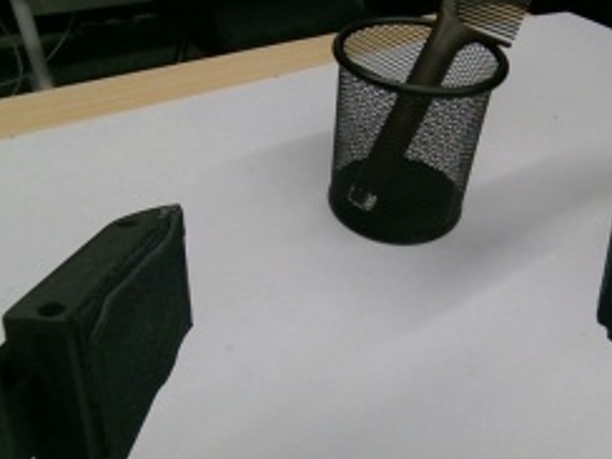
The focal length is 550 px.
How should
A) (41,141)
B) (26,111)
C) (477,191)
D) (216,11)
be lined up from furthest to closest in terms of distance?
(216,11), (26,111), (41,141), (477,191)

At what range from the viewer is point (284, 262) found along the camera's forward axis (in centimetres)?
29.6

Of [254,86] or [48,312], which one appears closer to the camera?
[48,312]

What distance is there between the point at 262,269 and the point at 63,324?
0.223 metres

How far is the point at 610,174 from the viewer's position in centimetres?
36.7

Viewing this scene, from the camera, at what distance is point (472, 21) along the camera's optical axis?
0.287m

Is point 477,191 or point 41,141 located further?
point 41,141

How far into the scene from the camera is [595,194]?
1.146ft

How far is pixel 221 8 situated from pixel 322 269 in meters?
0.968

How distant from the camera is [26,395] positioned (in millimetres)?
72

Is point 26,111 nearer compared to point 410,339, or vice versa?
point 410,339

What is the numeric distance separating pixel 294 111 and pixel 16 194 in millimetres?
193

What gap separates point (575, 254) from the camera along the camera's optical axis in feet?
0.999

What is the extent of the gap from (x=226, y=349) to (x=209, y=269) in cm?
5.3

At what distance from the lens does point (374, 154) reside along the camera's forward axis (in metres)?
0.278

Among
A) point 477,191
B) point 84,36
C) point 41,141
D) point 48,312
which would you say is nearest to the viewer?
point 48,312

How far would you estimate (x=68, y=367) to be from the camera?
7.1 centimetres

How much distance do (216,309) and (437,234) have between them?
131 millimetres

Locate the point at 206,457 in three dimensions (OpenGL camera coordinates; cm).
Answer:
(-3.8, -8.9, -21.5)

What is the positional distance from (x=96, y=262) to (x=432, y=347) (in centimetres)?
20.1

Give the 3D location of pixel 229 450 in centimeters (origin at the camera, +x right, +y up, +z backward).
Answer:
(-3.0, -8.7, -21.7)

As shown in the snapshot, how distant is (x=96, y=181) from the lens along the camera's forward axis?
0.346 m

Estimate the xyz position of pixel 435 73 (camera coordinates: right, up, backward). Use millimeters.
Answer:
(71, 85, -294)
